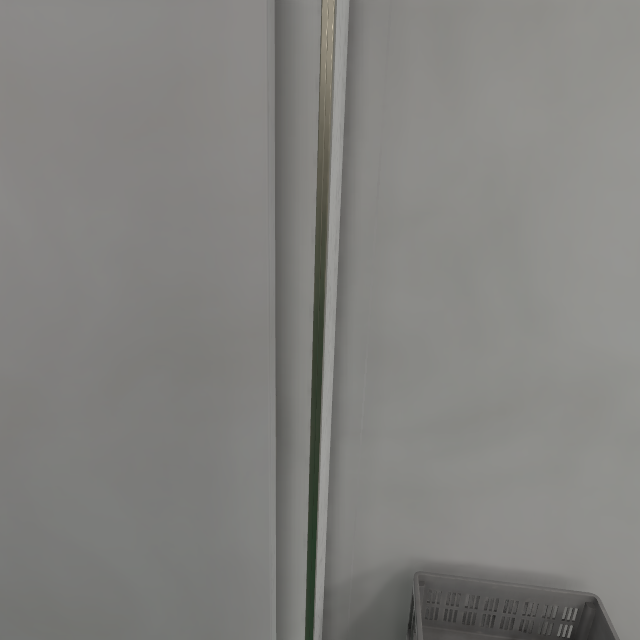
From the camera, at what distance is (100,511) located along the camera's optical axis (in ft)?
2.206

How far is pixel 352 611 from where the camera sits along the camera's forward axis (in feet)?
4.084

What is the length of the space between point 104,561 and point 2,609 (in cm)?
22.1

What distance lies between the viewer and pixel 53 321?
0.577 meters

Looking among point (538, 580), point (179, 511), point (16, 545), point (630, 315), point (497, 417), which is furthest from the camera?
point (538, 580)

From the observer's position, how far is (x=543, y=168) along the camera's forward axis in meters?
0.836

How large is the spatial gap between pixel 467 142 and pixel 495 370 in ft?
1.460

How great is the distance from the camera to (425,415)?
1027mm

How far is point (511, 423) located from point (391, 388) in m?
0.261

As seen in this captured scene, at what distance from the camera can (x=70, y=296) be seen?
56.4 centimetres

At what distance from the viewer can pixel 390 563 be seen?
1175 mm

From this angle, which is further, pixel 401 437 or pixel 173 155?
pixel 401 437

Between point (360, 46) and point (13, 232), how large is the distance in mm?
612

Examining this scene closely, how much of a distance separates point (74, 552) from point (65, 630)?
17.0 cm

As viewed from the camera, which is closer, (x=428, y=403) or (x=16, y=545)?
(x=16, y=545)

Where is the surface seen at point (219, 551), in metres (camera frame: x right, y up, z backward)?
(-0.142, -0.327, -0.677)

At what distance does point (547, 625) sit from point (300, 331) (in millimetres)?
992

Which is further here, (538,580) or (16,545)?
(538,580)

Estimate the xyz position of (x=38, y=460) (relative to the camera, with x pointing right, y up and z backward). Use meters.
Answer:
(-0.382, -0.191, -0.652)

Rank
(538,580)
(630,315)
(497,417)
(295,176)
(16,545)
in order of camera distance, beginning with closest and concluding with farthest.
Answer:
(295,176) < (16,545) < (630,315) < (497,417) < (538,580)

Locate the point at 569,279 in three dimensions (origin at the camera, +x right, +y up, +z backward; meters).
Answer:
(0.465, 0.075, -0.894)

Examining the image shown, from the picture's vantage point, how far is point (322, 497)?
96.9 centimetres

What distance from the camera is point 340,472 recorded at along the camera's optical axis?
3.622 ft
